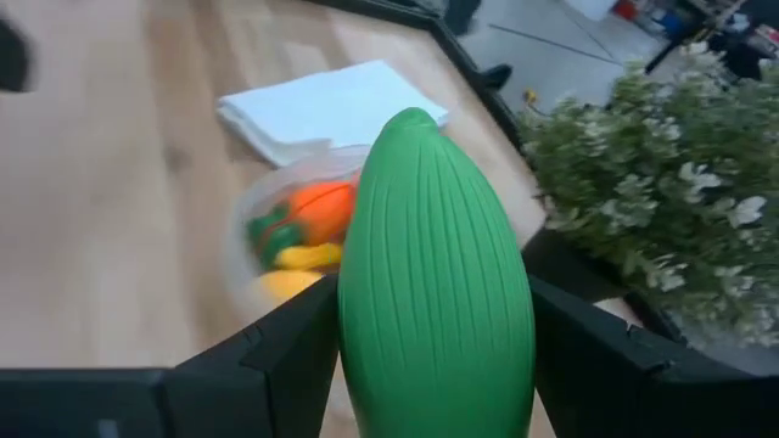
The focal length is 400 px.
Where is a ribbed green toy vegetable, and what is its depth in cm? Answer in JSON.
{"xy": [440, 347], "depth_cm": 7.6}
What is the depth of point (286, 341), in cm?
6.7
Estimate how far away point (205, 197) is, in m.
0.269
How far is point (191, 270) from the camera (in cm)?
23.4
